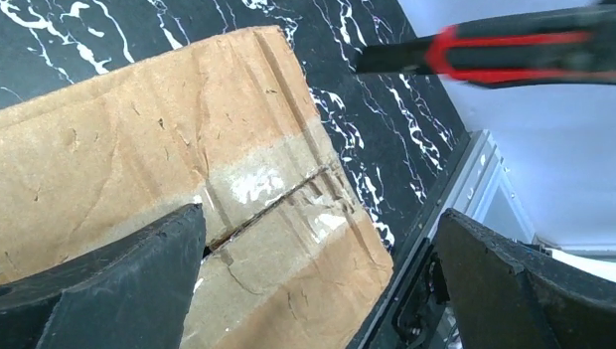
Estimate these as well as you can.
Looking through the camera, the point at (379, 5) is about 22.7 inches away.
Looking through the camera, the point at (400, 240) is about 21.4 inches away.
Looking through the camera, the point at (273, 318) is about 6.3 inches away.
